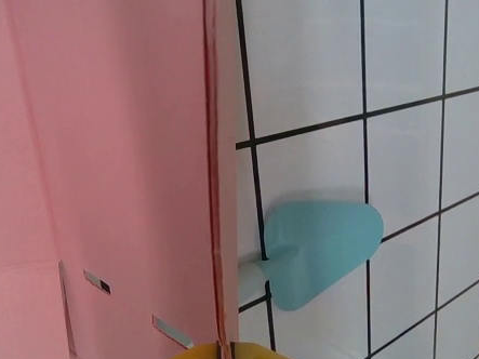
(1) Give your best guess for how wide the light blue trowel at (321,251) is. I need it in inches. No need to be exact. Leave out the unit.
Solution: 3
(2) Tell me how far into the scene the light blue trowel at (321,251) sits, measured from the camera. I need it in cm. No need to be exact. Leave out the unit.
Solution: 27
